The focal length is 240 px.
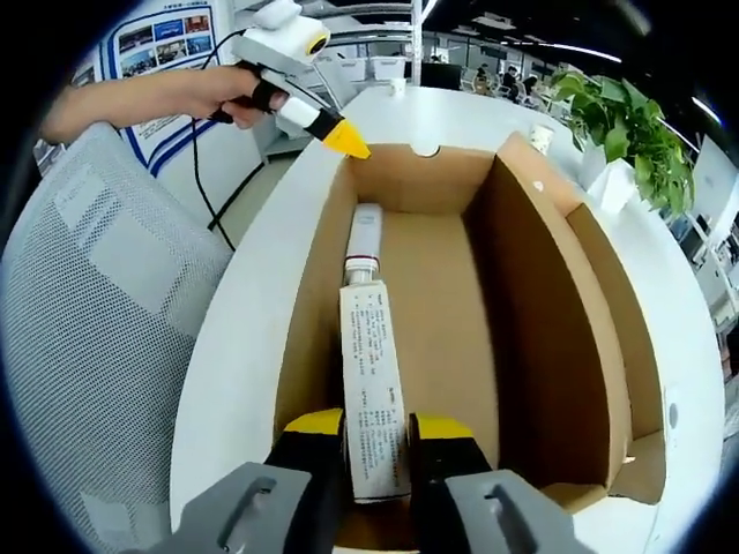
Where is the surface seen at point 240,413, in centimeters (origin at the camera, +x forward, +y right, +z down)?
(15.9, -11.2, 9.4)

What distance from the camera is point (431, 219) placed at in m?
0.268

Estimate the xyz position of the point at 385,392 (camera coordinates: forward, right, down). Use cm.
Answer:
(10.7, 0.3, 4.4)

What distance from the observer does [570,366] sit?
107mm

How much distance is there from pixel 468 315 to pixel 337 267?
11.6cm

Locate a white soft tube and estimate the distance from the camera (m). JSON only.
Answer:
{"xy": [365, 234], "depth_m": 0.216}

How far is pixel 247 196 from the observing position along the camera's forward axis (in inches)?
65.83

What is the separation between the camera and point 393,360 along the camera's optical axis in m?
0.115

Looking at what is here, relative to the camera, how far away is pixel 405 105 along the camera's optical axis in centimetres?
63.8

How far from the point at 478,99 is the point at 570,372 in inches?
52.77

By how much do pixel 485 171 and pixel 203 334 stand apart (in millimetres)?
336

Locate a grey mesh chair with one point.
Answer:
(91, 346)

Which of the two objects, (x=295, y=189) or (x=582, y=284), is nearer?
(x=582, y=284)

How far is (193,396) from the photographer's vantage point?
0.162m

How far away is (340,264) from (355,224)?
5.7 cm

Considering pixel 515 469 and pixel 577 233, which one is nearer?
pixel 515 469

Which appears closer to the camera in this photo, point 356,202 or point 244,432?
point 244,432

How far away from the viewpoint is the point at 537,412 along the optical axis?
0.420ft

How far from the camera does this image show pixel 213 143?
4.141 feet
